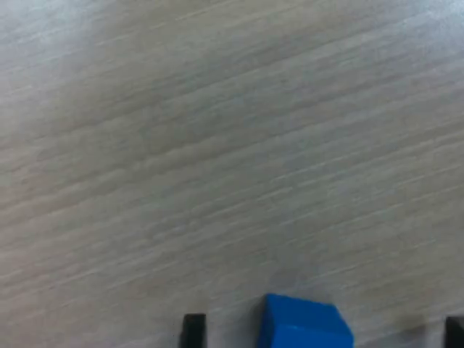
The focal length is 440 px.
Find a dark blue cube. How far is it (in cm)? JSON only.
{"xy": [295, 322], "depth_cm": 13.9}
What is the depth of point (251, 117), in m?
0.152
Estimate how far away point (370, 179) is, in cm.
15.6
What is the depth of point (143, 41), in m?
0.149
